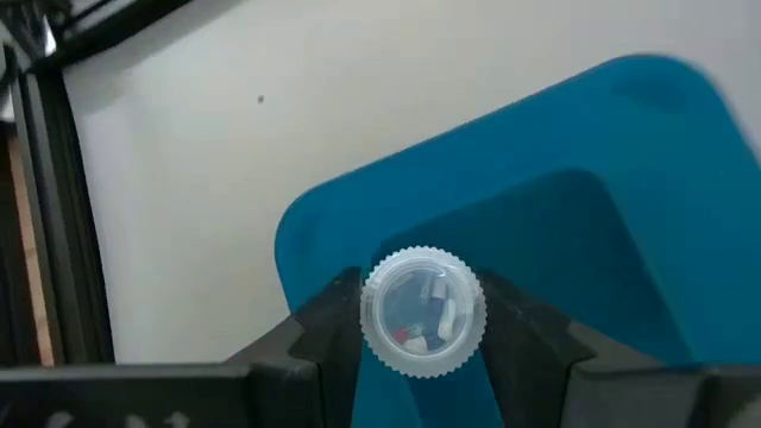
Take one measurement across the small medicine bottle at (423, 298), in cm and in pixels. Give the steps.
Real size ≈ 3.2 cm
Opposite edges: (423, 246), (423, 377)
Size in the image = 377 - 246 = 131 px
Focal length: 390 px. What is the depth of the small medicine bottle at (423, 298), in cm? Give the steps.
Depth = focal length × real size / size in the image = 390 × 3.2 / 131 = 9.5 cm
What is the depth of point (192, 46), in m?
0.219
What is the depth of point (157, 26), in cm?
22.6
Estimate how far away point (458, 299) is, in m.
0.095
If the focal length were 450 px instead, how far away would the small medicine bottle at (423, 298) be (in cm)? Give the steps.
Depth = focal length × real size / size in the image = 450 × 3.2 / 131 = 11.0 cm
